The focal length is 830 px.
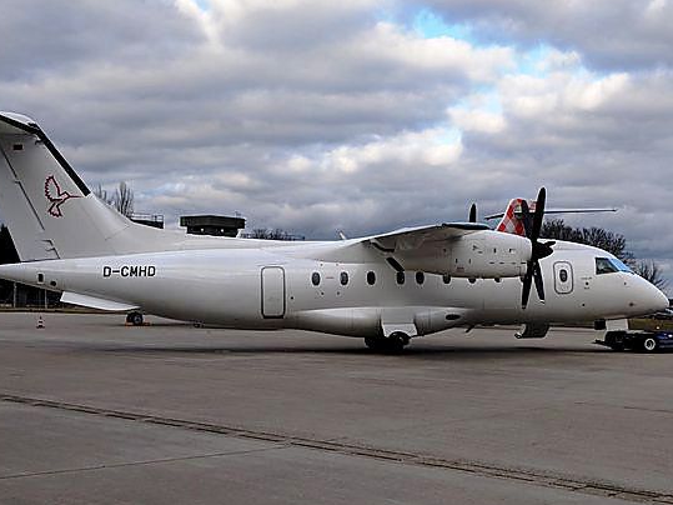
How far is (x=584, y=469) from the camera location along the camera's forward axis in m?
9.14

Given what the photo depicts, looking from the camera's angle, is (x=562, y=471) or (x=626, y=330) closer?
(x=562, y=471)

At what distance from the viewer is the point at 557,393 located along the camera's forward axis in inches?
640

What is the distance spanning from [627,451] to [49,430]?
761 centimetres

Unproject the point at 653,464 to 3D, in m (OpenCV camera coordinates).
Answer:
(3.65, 2.43, 9.45)

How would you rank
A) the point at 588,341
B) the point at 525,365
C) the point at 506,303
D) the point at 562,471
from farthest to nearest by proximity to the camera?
the point at 588,341 → the point at 506,303 → the point at 525,365 → the point at 562,471

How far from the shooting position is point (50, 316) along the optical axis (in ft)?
207

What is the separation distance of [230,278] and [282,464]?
15.9m

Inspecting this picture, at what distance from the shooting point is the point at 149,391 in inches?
628

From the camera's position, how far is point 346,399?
15067 millimetres

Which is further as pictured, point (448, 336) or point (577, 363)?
point (448, 336)

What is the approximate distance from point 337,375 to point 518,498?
38.4 ft

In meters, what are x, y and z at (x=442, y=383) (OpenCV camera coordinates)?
(2.30, 2.83, 17.91)

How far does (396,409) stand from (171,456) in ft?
16.8

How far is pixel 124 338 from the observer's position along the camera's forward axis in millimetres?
33948

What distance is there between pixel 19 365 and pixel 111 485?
14301mm

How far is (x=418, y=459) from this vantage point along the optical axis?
9640 millimetres

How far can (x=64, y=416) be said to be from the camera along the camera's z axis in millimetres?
12678

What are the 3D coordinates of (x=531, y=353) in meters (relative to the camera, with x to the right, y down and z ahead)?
(6.42, 3.32, 27.18)

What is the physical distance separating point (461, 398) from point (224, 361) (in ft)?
30.6

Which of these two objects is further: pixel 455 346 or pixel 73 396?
pixel 455 346

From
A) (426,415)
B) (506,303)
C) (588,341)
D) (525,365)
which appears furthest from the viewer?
(588,341)

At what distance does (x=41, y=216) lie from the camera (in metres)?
24.3
